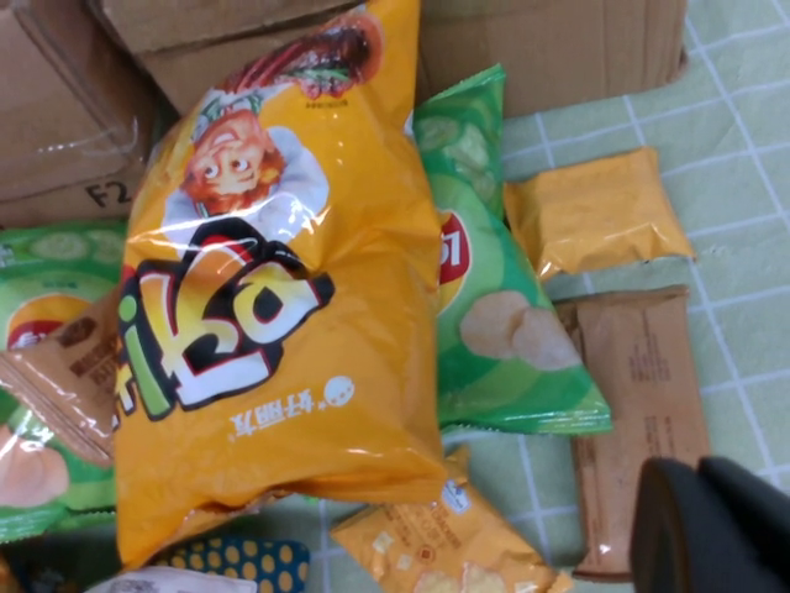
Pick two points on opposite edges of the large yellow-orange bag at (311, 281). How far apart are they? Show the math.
Real size: about 12.1 cm
Opposite edges: (124, 286), (436, 279)
Size in pixels = sqrt((436 - 124)^2 + (286 - 279)^2) = 312 px
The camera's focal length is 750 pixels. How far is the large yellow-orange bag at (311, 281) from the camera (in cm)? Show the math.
Depth = focal length * real size / size in pixels = 750 * 12.1 / 312 = 29.1 cm
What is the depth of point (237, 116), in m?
0.30
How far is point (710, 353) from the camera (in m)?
0.34
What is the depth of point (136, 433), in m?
0.27
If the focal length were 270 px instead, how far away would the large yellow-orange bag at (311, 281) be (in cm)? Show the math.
Depth = focal length * real size / size in pixels = 270 * 12.1 / 312 = 10.5 cm
